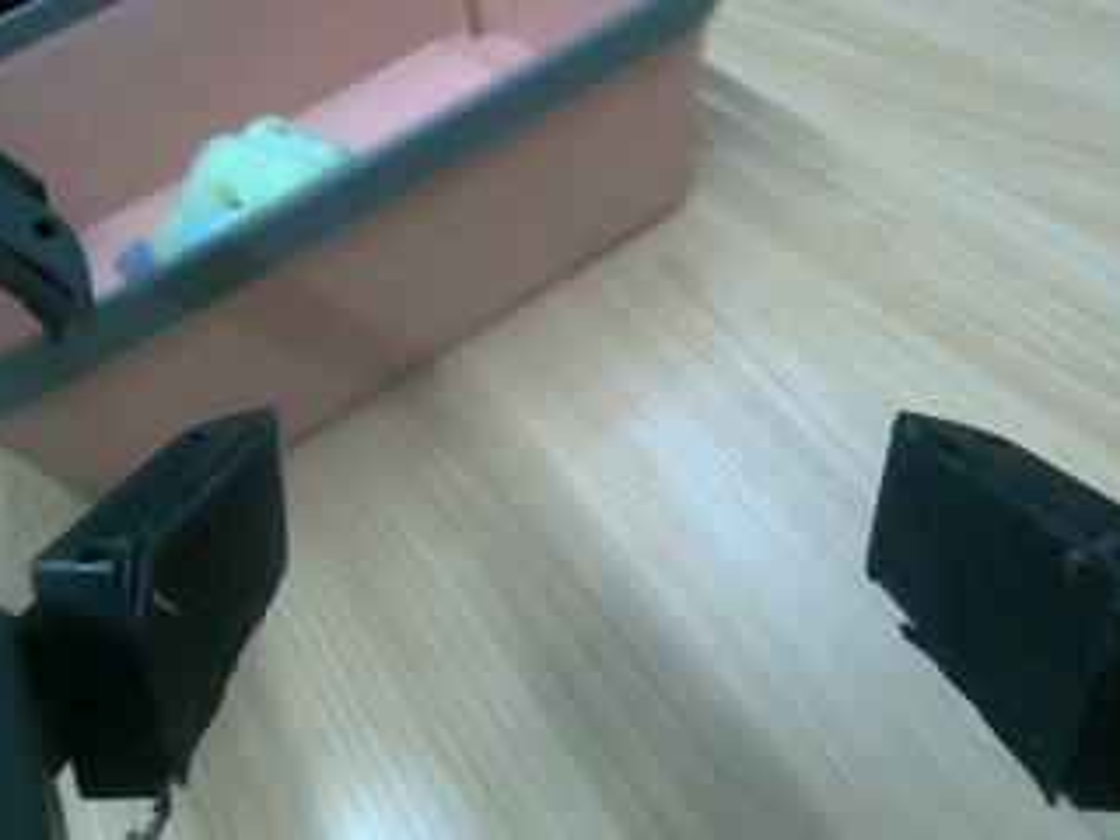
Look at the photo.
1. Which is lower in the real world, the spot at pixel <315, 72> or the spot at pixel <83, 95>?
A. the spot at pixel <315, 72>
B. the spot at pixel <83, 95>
A.
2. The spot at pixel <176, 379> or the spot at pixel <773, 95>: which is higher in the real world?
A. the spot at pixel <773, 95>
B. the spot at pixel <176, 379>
B.
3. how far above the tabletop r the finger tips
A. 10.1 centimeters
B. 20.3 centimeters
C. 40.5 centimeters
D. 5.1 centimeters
A.
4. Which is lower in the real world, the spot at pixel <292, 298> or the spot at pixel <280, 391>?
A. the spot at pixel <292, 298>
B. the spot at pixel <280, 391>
B.
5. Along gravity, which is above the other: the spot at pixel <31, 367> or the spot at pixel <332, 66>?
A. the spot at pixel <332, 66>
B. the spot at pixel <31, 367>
B.
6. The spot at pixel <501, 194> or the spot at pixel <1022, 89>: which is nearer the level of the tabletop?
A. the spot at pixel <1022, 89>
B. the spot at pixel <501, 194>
A.
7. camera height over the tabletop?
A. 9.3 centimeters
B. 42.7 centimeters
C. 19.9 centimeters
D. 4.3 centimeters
C.
